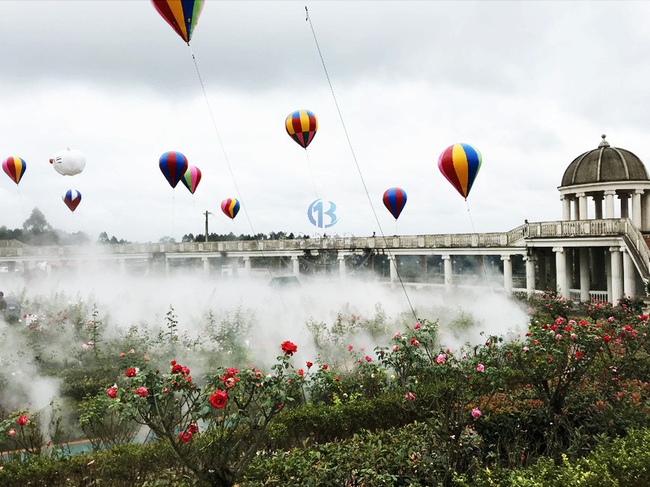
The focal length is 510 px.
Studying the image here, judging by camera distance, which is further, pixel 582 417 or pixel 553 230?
pixel 553 230

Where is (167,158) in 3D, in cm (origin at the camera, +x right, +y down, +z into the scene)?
(-744, -402, 2406)

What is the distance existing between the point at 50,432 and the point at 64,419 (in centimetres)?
76

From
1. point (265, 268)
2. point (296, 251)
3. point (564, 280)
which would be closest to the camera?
point (564, 280)

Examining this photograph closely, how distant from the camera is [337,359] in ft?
43.8

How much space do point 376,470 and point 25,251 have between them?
178 feet

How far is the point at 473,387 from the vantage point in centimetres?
929

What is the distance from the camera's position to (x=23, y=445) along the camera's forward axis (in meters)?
7.62

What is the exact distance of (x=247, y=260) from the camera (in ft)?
146

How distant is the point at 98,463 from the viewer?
6246mm

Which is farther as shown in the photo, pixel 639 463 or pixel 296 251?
pixel 296 251

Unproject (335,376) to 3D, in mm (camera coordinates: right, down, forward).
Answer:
(214, 2586, 9898)

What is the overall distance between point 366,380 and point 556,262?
1837cm

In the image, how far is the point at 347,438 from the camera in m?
7.73

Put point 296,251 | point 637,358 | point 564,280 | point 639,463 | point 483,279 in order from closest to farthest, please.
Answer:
point 639,463 → point 637,358 → point 564,280 → point 483,279 → point 296,251

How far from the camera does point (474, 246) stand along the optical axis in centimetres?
2872

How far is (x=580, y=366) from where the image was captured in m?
8.45

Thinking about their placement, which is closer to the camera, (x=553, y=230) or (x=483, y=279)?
(x=553, y=230)

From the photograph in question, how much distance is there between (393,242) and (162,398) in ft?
96.9

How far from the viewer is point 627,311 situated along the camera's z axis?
18.6m

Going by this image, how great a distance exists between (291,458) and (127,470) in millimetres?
2044

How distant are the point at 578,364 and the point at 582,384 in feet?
5.39

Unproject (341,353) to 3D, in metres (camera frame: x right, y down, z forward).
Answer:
(0.45, 2.95, 13.64)
